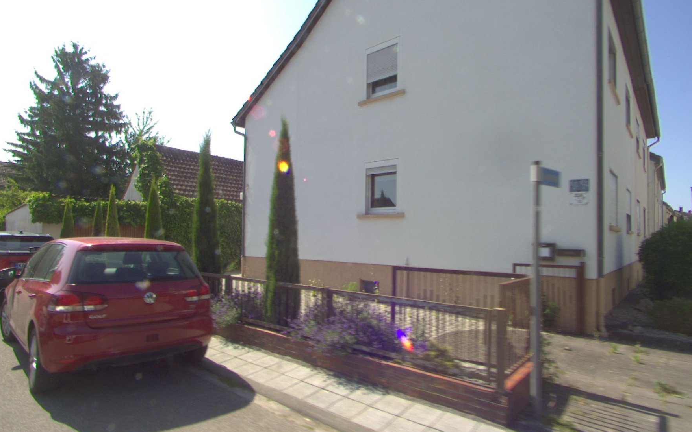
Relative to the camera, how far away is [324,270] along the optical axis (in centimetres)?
1014

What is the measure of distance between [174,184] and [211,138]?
10929mm

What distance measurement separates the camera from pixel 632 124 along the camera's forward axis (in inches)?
476

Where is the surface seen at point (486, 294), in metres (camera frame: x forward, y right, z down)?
(7.41, 2.67, 1.44)

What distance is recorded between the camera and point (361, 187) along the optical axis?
31.1ft

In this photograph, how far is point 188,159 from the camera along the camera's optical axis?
18.6 metres

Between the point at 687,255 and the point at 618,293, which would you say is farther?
the point at 618,293

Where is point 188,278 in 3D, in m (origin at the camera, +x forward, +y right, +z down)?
(4.18, -1.73, 0.66)

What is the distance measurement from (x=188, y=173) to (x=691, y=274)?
17.5 metres

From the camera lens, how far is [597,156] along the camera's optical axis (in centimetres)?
641

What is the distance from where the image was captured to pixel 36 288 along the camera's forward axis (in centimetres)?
388

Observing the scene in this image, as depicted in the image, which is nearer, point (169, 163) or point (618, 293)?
point (618, 293)

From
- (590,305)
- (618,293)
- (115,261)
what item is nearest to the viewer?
(115,261)

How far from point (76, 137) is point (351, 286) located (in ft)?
123

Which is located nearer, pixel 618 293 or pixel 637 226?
pixel 618 293

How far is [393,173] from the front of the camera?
9.49 metres

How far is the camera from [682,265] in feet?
26.2

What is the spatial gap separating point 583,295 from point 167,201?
1426 centimetres

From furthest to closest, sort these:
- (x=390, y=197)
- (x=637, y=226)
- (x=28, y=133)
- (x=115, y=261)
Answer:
(x=28, y=133) > (x=637, y=226) > (x=390, y=197) > (x=115, y=261)

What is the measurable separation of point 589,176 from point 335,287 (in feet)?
19.5

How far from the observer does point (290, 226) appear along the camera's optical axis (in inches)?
208

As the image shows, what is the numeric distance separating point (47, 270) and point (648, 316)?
31.1 ft

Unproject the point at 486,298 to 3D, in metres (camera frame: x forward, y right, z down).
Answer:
(7.41, 2.68, 1.52)
